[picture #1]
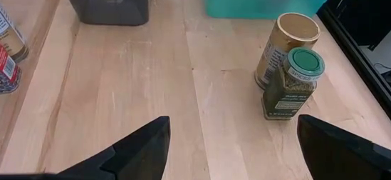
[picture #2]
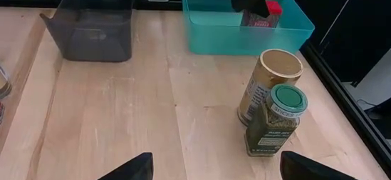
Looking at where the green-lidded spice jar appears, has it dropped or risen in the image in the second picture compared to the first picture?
dropped
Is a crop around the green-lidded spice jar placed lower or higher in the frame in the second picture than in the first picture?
lower
